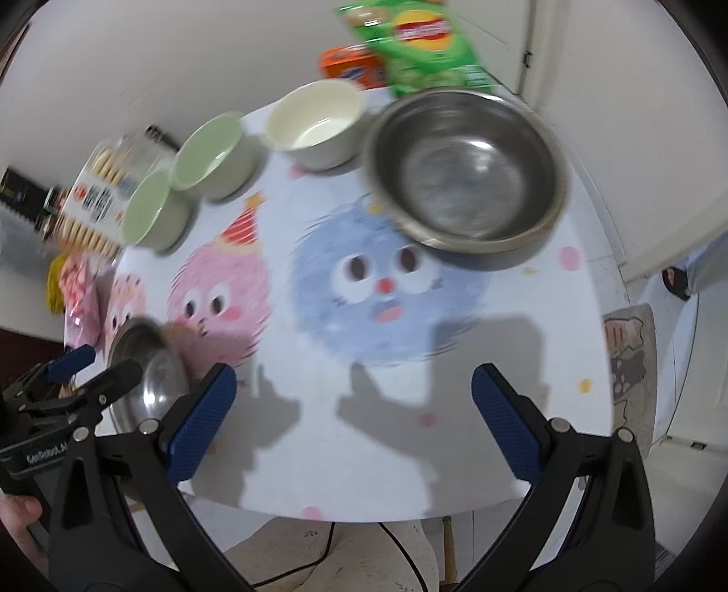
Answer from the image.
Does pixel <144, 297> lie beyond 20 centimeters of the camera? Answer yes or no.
yes
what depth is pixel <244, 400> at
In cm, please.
Maybe 25.1 centimeters.
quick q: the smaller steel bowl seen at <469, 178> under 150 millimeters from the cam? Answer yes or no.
no
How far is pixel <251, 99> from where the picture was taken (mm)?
Looks like 836 millimeters.
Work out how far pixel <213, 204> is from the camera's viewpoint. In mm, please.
The depth is 330 millimeters.
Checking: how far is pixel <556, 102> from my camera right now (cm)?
Pixel <556, 102> sits about 80.3 centimeters away.
